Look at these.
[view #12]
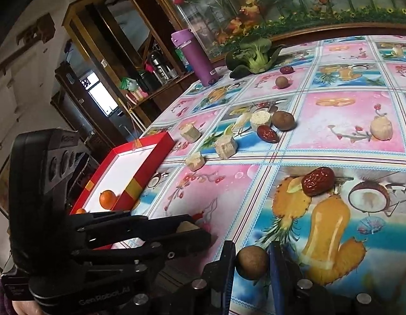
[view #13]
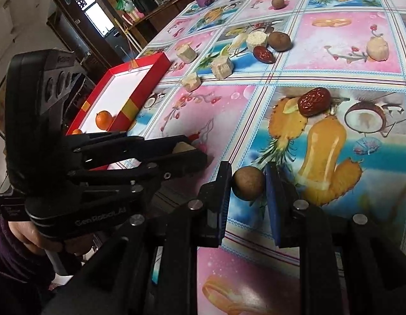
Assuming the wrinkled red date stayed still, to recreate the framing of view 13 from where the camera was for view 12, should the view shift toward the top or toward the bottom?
toward the bottom
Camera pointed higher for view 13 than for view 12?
no
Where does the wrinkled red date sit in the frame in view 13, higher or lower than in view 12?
higher
